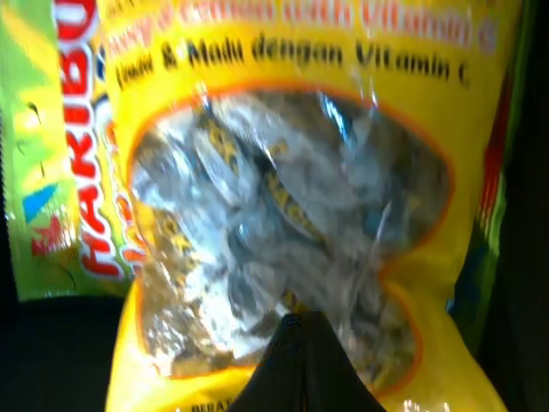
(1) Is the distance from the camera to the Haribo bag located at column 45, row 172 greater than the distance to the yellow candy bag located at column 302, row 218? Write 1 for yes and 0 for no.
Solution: 1
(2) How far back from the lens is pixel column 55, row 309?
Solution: approximately 6.3 inches
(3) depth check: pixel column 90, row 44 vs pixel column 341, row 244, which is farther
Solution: pixel column 90, row 44
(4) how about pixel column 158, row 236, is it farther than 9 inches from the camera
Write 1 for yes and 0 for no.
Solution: 0
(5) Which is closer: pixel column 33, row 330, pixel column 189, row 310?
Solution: pixel column 189, row 310
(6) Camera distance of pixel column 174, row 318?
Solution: approximately 3.9 inches
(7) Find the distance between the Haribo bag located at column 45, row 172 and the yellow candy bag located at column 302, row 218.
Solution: approximately 4.6 inches
